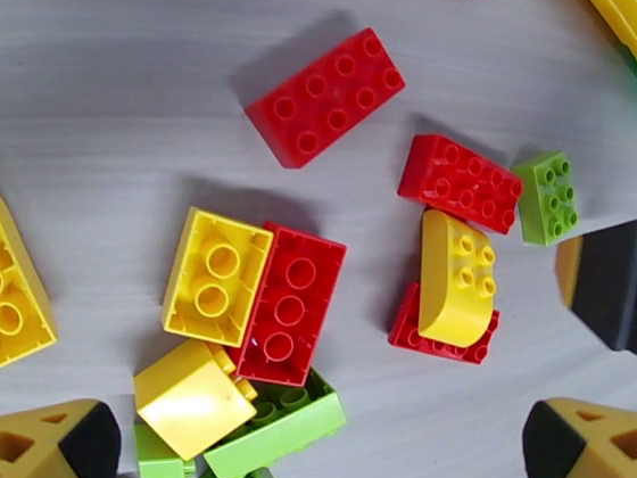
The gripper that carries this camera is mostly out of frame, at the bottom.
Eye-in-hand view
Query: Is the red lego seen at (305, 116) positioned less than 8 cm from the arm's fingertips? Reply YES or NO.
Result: NO
